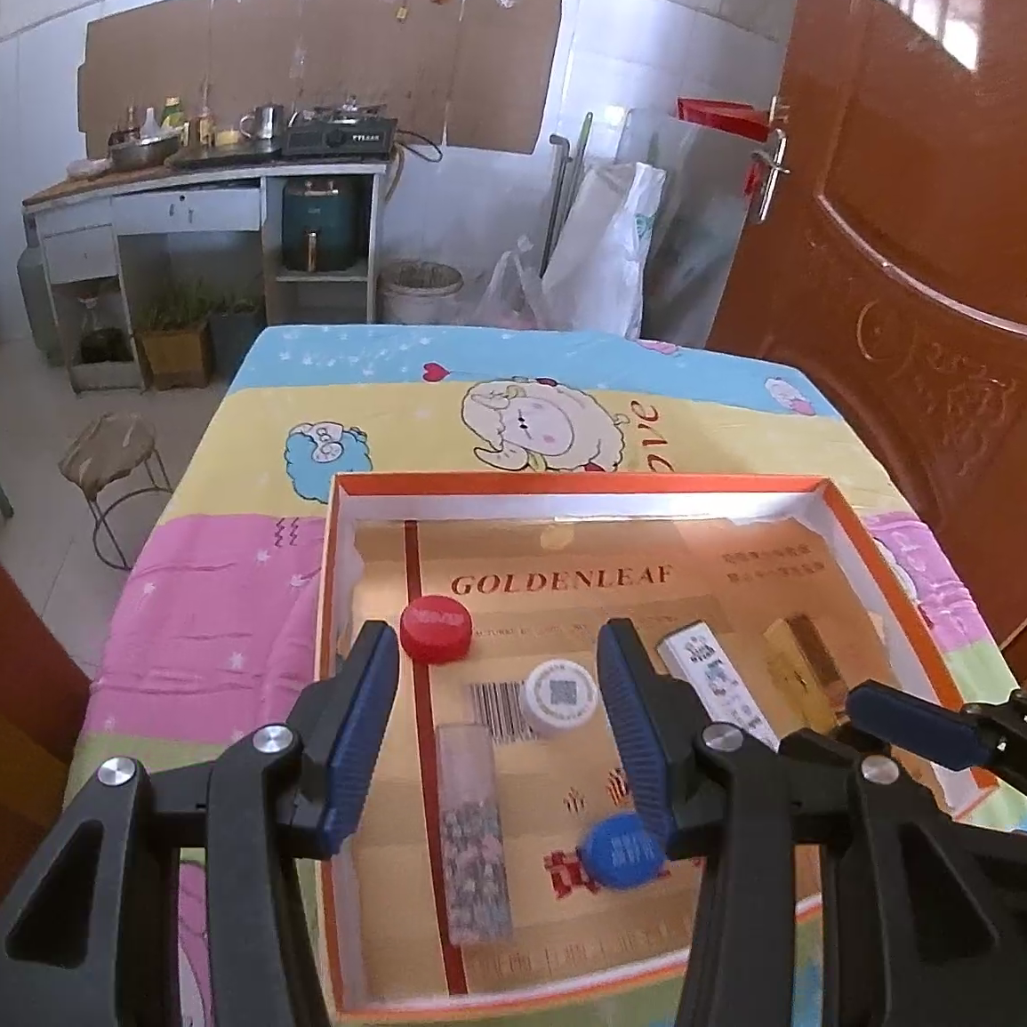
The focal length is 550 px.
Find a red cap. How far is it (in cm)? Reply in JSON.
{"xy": [437, 628], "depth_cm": 21.4}
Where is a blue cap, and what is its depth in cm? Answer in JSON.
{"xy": [621, 849], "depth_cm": 15.7}
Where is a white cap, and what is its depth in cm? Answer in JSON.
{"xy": [559, 695], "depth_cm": 19.8}
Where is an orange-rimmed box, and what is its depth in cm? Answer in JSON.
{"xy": [579, 484], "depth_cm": 27.8}
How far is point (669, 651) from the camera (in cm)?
22.1
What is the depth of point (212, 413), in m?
1.523
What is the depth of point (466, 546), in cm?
27.0
